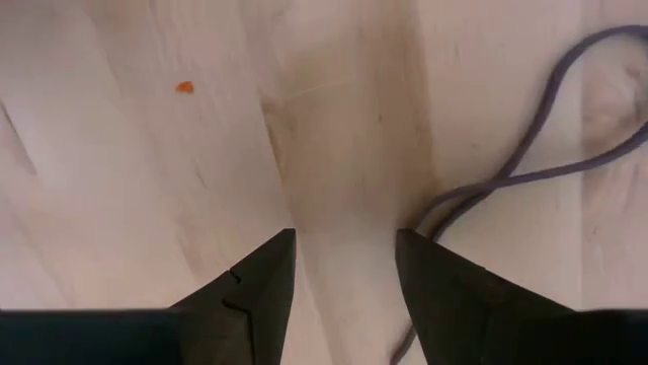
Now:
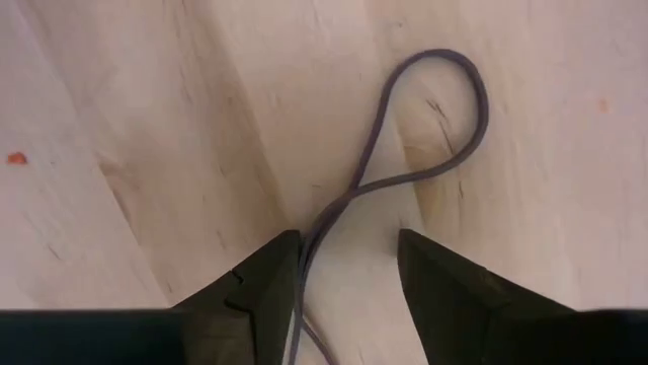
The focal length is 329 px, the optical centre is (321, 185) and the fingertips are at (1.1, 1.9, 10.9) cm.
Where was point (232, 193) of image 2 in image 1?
[385, 141]
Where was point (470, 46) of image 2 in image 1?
out of view
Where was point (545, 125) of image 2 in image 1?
out of view
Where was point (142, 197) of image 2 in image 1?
[295, 136]
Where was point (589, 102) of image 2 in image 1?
out of view
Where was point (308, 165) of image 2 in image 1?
[472, 124]
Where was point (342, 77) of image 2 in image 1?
[532, 34]
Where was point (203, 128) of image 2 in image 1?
[369, 70]
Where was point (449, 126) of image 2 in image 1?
[642, 96]
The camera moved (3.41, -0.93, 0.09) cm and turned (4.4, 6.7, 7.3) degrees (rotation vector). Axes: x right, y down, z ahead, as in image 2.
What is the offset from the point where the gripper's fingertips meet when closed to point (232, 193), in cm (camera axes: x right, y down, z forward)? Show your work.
Match in image 1: (385, 141)
Lens distortion: small
Without the rotation = (385, 141) rotated by (-4.4, -6.7, -7.3) degrees = (341, 162)
Parallax in x = 341 − 232 = 109 px
Pixels from centre = 341 − 321 = 20 px
Depth = (focal length × move right − pixels from centre × move ahead) / parallax = (329 × 3.41 − 20 × 0.09) / 109 = (1121.89 − 1.8) / 109 = 1120.09 / 109 = 10.3 cm
Right of the camera = (x − centre x) × depth / focal length = (232 − 321) × 10.3 / 329 = -2.8 cm
Down from the camera = (y − centre y) × depth / focal length = (193 − 185) × 10.3 / 329 = 0.3 cm
Offset = (right, down, depth) − fingertips = (-2.8, 0.3, 10.3) − (1.1, 1.9, 10.9) = (-3.9, -1.6, -0.6) cm
Would the fingertips close on that exact spot? maybe
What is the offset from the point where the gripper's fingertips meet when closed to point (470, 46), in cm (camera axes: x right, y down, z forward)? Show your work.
Match in image 1: out of view, so can't triangulate
Depth ≈ 9.1 cm
Right of the camera = (x − centre x) × depth / focal length = (470 − 321) × 9.1 / 329 = 4.1 cm
Down from the camera = (y − centre y) × depth / focal length = (46 − 185) × 9.1 / 329 = -3.8 cm
Offset = (right, down, depth) − fingertips = (4.1, -3.8, 9.1) − (1.1, 1.9, 10.9) = (3.0, -5.7, -1.8) cm
Would the fingertips close on that exact spot? no
